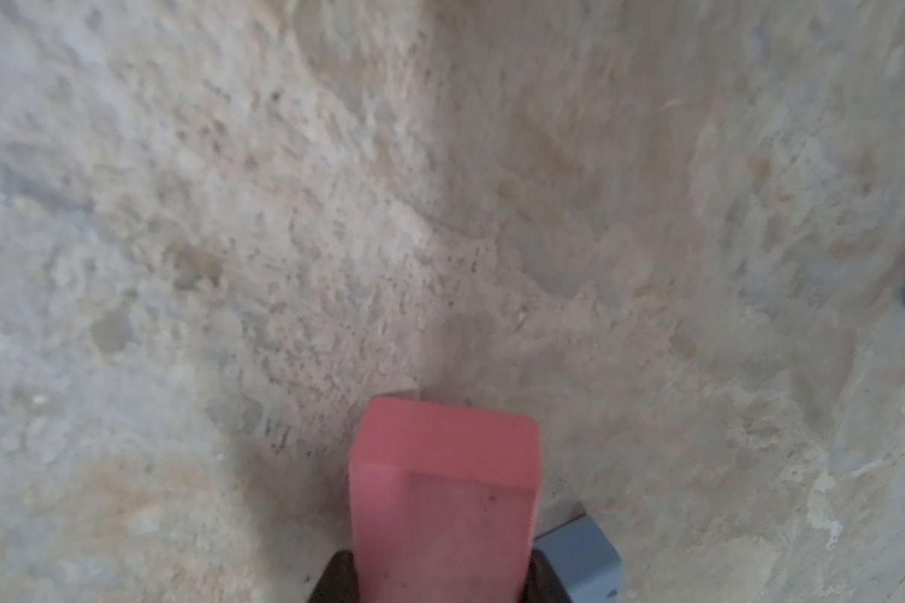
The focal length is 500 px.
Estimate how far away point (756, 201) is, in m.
0.101
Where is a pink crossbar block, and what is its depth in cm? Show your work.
Pixel: (445, 466)
Edges: (354, 543), (527, 566)
Size in pixels = sqrt((527 - 354)**2 + (566 - 543)**2) = 175 px
Actual size ~ 2.7 cm
Distance from the camera = focal length * actual size / size in pixels = 500 * 2.7 / 175 = 7.7 cm
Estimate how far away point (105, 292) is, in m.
0.064
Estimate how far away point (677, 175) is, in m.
0.090
